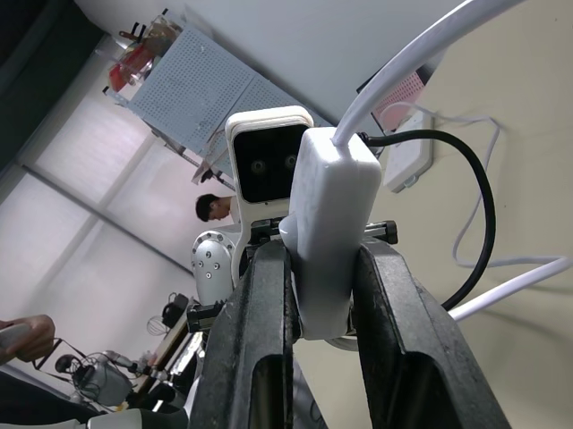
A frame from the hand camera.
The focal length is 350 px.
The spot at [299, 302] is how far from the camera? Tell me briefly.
The spot at [299, 302] sits 10 centimeters from the camera.

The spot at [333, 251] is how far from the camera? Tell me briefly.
The spot at [333, 251] sits 9 centimeters from the camera.

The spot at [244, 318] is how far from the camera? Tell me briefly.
The spot at [244, 318] sits 6 centimeters from the camera.

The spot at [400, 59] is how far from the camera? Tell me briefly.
The spot at [400, 59] sits 7 centimeters from the camera.

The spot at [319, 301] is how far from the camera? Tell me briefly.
The spot at [319, 301] sits 10 centimeters from the camera.

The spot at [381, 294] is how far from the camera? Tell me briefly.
The spot at [381, 294] sits 7 centimeters from the camera.

